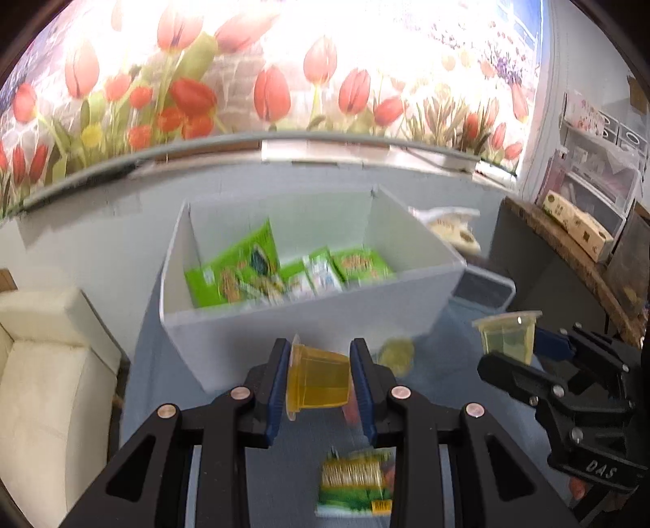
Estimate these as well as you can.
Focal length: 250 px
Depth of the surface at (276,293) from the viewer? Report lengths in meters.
0.315 meters
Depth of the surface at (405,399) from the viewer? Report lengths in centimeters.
7.5 centimeters
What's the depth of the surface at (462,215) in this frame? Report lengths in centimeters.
35.5 centimeters
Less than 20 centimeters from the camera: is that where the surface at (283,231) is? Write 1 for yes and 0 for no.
0
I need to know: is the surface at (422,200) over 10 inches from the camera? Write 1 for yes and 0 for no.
1
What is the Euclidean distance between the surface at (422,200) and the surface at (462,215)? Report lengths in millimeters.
189 millimeters
